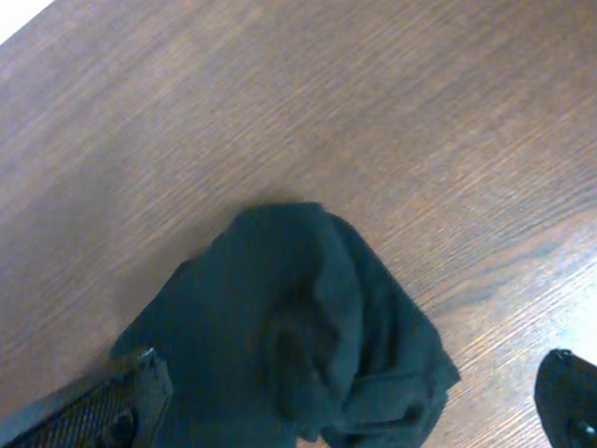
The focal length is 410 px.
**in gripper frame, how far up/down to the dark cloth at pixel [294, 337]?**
down by 81 mm

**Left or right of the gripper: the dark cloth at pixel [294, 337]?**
left

